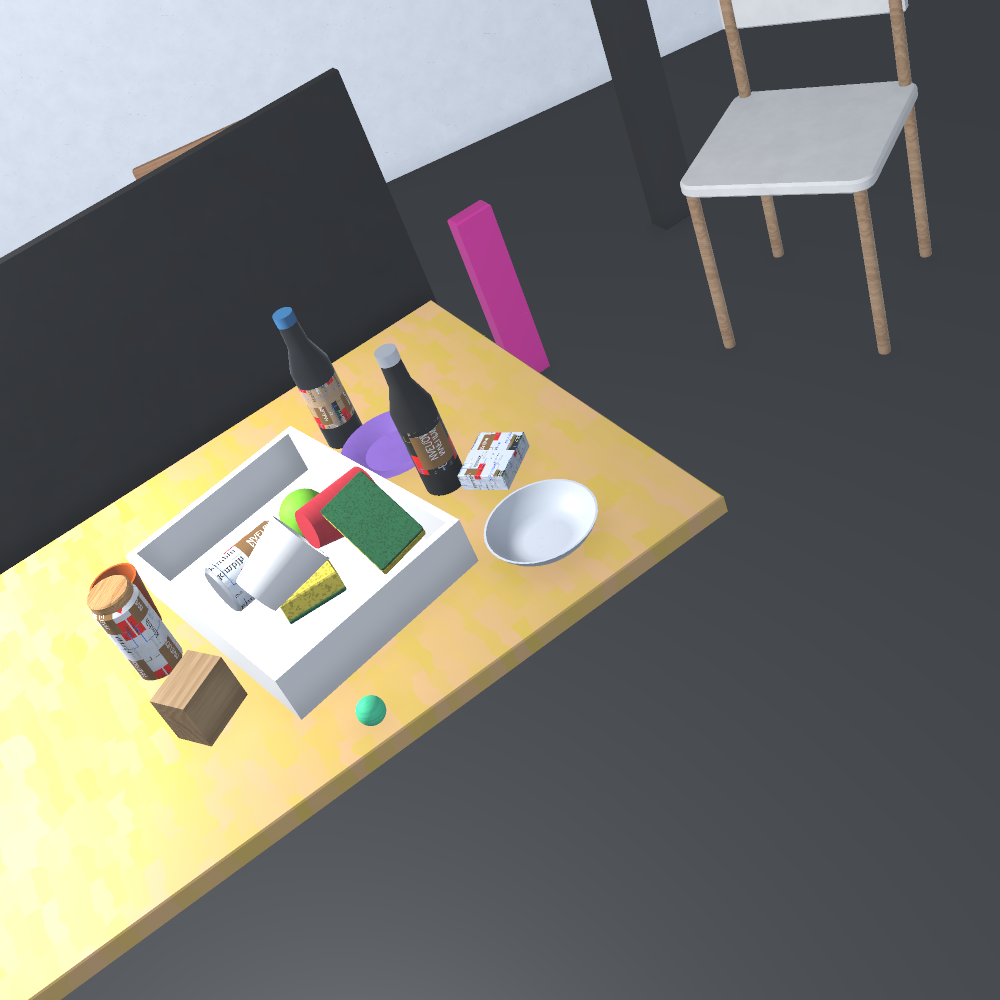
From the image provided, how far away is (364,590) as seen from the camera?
1652 millimetres

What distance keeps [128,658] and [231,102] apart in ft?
9.575

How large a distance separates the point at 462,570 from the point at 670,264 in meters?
2.061

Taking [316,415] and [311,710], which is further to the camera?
[316,415]

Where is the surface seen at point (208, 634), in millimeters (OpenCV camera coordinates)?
(-377, 174, 1641)

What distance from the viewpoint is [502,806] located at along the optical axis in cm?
233.7

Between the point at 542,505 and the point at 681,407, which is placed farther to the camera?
the point at 681,407

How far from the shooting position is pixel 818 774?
2175 millimetres

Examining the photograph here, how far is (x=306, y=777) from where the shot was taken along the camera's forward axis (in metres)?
1.453

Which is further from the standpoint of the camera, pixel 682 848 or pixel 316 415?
pixel 682 848

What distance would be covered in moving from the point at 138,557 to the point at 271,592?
263mm

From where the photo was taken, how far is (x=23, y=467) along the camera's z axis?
6.256 feet

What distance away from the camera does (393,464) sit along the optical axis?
1829 mm

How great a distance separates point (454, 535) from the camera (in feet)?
5.197

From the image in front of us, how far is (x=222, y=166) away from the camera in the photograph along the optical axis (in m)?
1.862

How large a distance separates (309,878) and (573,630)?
0.709m

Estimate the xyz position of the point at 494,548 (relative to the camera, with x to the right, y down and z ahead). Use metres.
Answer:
(-0.007, 0.061, 1.593)
